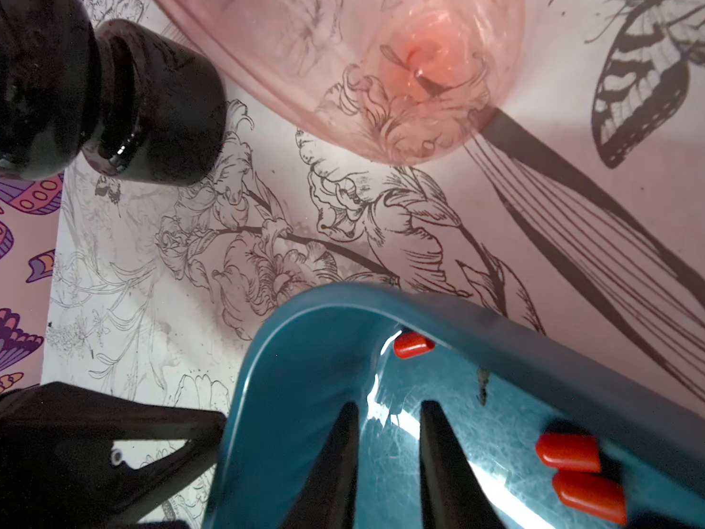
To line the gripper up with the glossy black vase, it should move 15.0 cm to the left and 7.5 cm up.
